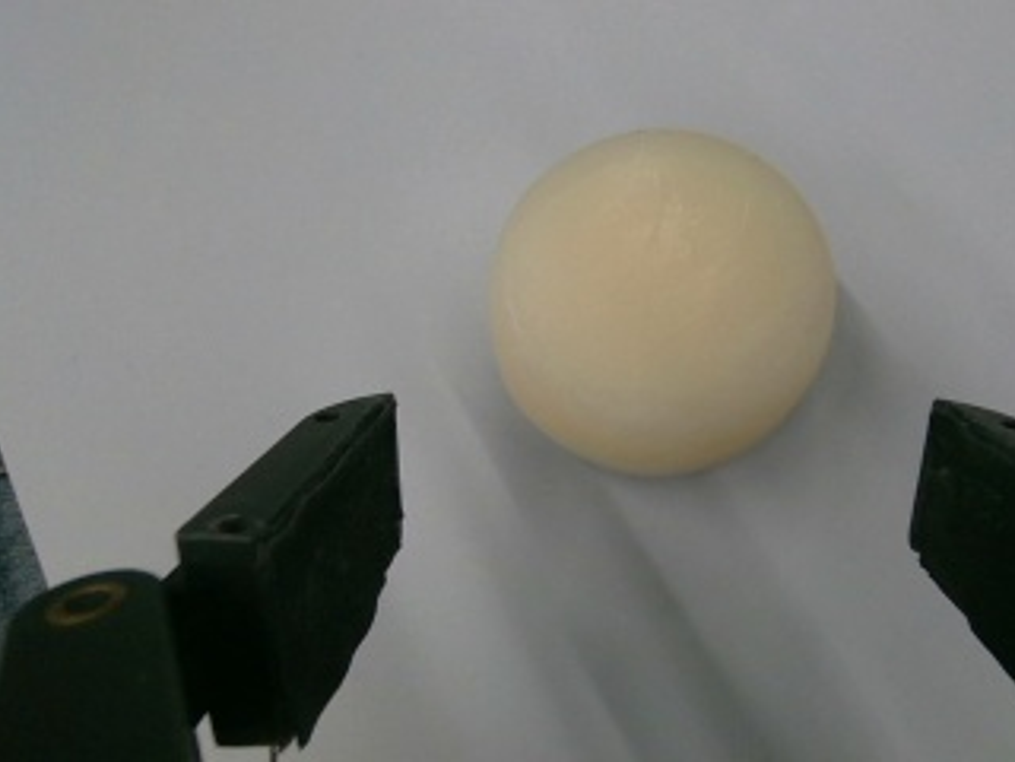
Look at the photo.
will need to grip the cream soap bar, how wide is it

That'd be about 6.4 centimetres.

